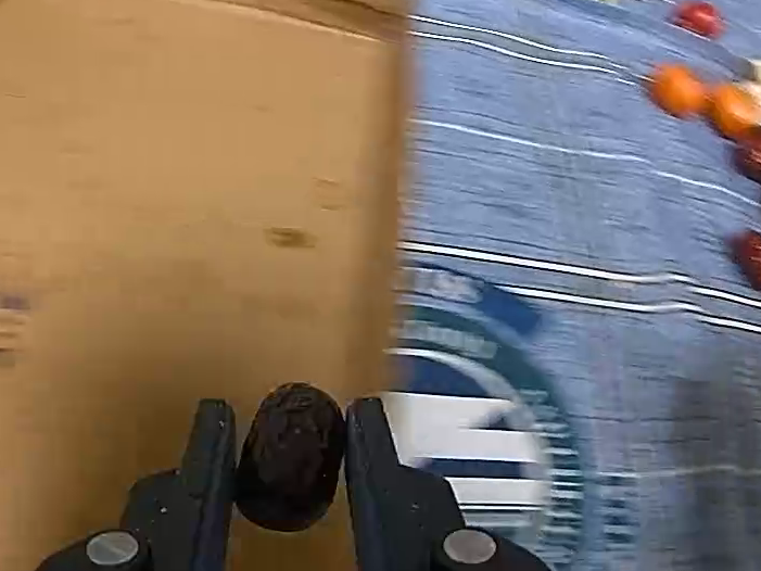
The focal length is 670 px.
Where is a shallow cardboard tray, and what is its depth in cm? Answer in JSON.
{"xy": [77, 207], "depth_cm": 22.7}
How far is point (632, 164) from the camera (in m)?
0.30
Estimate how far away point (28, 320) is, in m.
0.20
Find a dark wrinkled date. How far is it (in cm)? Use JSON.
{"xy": [289, 455], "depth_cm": 11.1}
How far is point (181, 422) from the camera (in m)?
0.19
